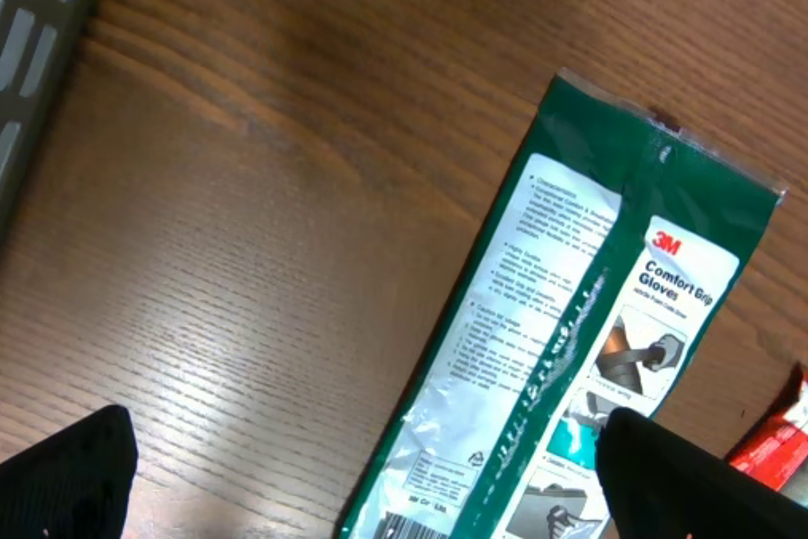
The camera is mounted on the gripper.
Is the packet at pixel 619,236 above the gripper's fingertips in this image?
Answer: yes
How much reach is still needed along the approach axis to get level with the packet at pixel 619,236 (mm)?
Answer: 162 mm
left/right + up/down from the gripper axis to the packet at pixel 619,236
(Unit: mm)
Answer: right 127 mm / down 33 mm
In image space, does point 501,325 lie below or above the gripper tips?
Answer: above
